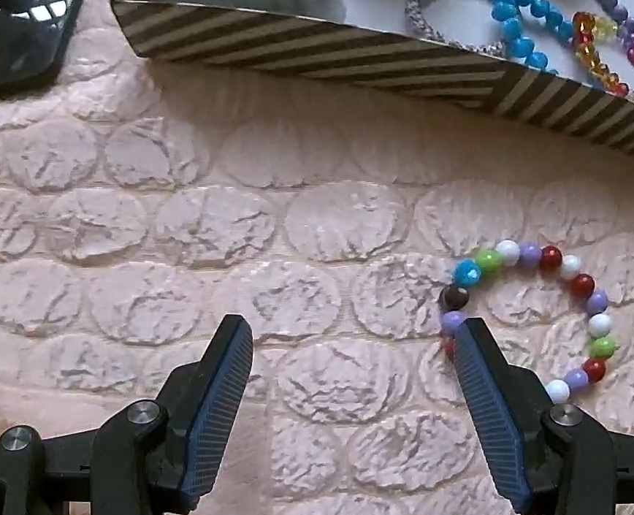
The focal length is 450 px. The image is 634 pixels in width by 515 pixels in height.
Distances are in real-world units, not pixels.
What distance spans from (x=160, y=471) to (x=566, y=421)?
76 millimetres

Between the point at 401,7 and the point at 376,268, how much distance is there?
116mm

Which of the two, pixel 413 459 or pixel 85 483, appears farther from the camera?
pixel 413 459

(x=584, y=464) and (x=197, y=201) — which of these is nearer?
(x=584, y=464)

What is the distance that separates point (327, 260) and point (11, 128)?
0.147 meters

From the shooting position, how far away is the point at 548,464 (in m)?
0.068

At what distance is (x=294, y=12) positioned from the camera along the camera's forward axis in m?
0.137

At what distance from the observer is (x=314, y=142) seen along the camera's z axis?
160mm

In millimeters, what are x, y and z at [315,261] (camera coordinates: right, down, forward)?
(0, 1, 152)

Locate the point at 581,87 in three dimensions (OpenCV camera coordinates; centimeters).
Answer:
(9.1, -5.8, 12.8)

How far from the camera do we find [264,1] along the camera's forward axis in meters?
0.133

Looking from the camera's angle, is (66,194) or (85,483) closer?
(85,483)

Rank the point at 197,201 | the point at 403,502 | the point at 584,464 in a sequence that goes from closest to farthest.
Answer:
the point at 584,464 < the point at 403,502 < the point at 197,201

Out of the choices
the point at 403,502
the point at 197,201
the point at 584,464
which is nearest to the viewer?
the point at 584,464

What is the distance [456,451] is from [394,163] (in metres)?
0.105

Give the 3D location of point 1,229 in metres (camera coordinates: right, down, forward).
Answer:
(-0.127, -0.008, 0.148)

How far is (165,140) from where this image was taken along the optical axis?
15.8 cm

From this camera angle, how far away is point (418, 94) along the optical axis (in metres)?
0.161

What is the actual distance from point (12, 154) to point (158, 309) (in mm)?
94

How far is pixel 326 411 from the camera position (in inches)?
5.57

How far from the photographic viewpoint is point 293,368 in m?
0.145

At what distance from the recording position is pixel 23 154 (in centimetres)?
15.4

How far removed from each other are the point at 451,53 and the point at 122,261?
13.3 centimetres
